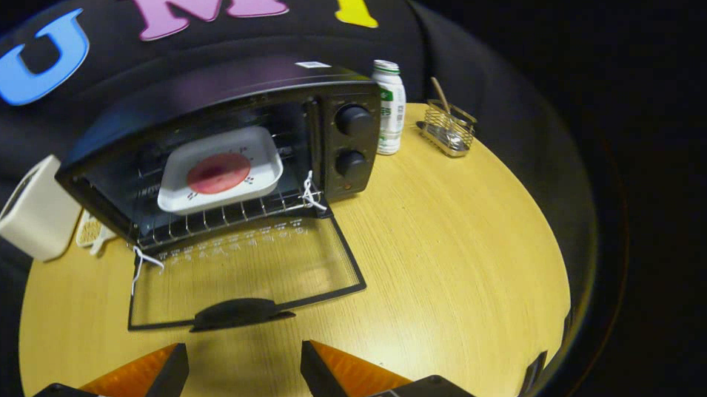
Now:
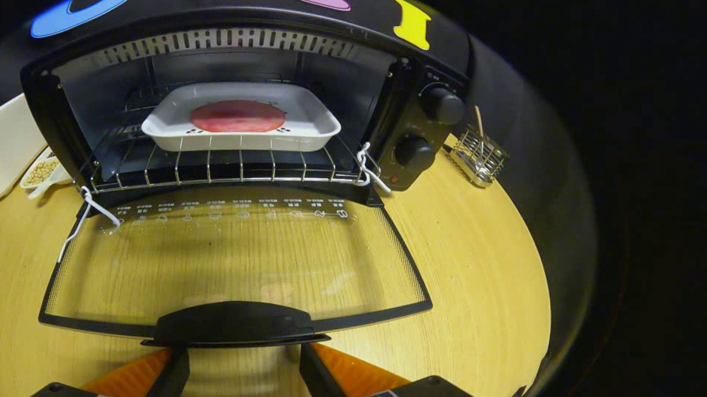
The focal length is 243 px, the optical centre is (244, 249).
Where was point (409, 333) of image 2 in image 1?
[373, 306]
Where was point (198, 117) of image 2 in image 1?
[192, 181]
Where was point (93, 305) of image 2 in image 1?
[158, 316]
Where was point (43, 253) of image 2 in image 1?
[114, 290]
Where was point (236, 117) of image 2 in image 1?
[216, 175]
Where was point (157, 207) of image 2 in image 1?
[183, 250]
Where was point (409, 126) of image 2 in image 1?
[336, 148]
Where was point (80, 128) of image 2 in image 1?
[115, 208]
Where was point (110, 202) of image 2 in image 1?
[153, 251]
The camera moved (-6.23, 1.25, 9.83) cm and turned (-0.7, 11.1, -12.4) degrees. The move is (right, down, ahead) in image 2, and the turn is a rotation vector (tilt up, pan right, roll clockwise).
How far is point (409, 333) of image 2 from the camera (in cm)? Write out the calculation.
Same point in image 1: (373, 306)
Lens distortion: too large to triangulate
Depth by eye ≈ 16.0 cm
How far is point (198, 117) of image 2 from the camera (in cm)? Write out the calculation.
Same point in image 1: (192, 181)
Lens distortion: too large to triangulate
Depth by eye ≈ 18.6 cm
